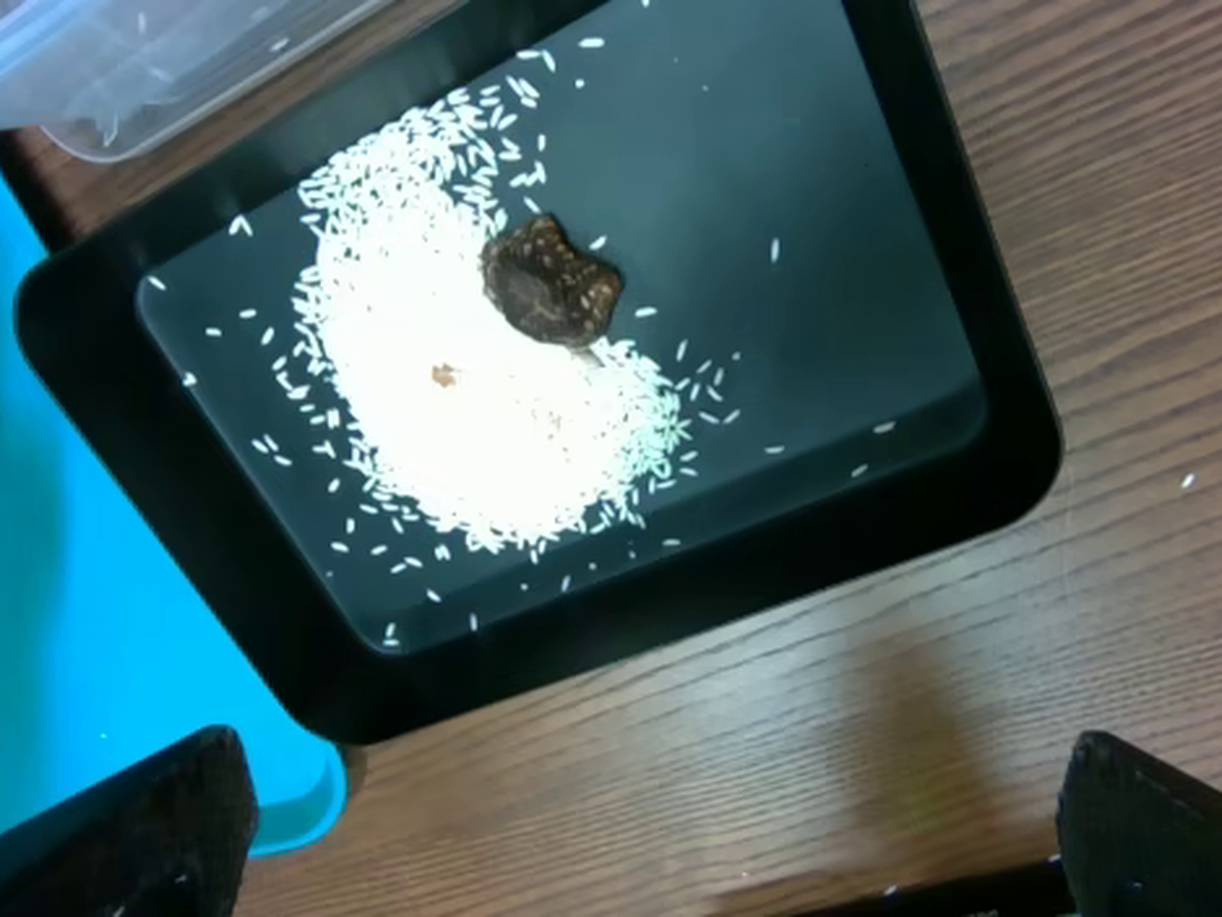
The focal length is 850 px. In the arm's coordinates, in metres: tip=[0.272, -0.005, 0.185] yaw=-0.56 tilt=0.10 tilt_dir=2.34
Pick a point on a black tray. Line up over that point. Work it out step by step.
Black tray: pixel (848, 183)
Where the gripper would land: (713, 339)
Error right in the image ≈ 0.039 m
Error up in the image ≈ 0.048 m
Image right, in the arm's axes = (cos(yaw), sin(yaw)) = (cos(-0.56), sin(-0.56)) = (0.847, -0.531)
Image up, in the arm's axes = (-sin(yaw), cos(yaw)) = (0.531, 0.847)
Move = error right × image right + error up × image up = 0.039 × (0.847, -0.531) + 0.048 × (0.531, 0.847) = (0.059, 0.020) m
New position = tip + move = (0.272, -0.005) + (0.059, 0.020) = (0.331, 0.015) m
Length of the move = √(0.059² + 0.020²) = 0.062 m
Lined up before moving (within 0.02 m)? 0.062 ≥ 0.02, so no
